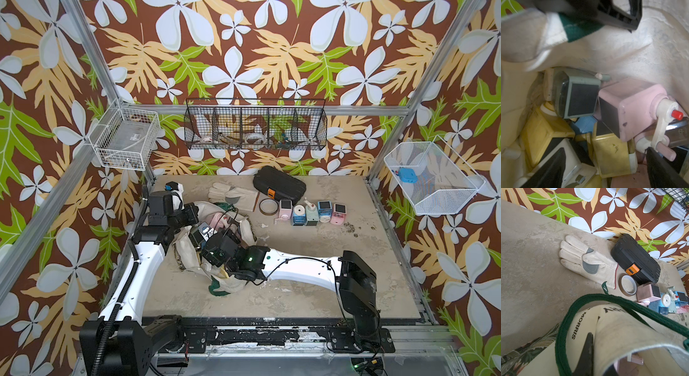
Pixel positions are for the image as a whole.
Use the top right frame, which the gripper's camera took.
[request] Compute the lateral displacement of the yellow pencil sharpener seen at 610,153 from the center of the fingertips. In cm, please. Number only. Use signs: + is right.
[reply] 0.7
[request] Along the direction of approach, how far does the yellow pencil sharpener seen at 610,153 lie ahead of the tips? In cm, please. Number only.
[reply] 4.1
